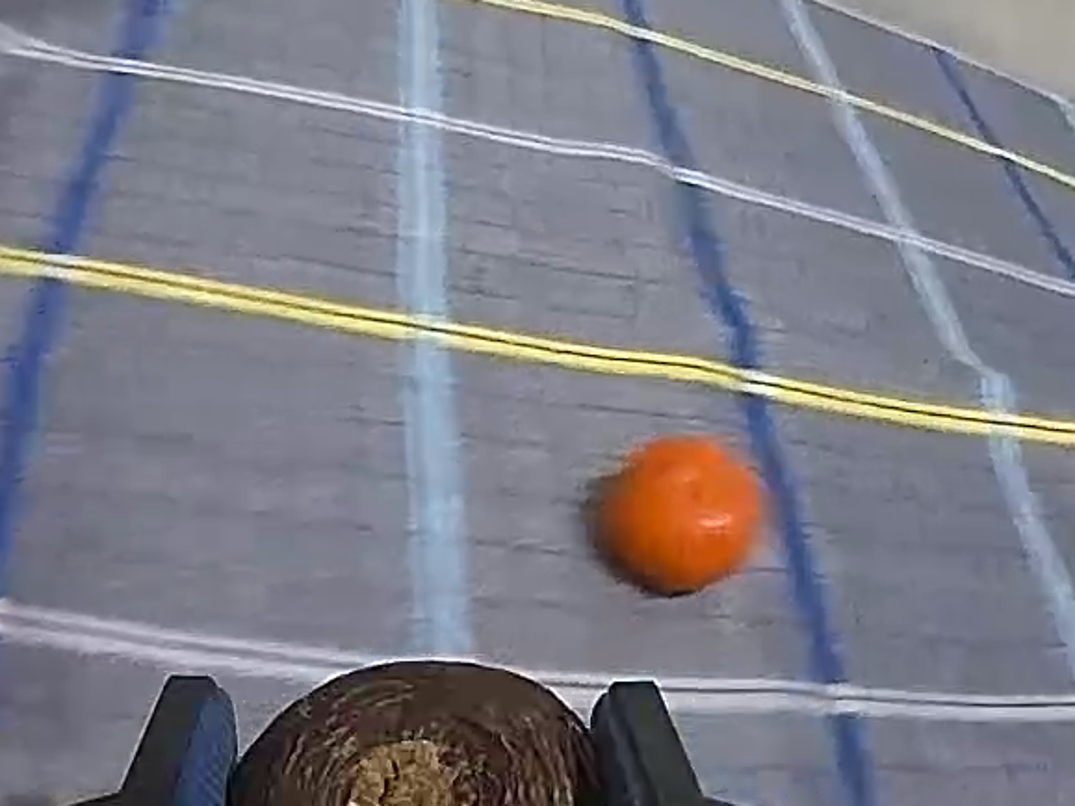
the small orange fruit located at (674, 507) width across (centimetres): 3.8
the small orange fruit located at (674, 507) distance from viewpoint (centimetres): 26.8
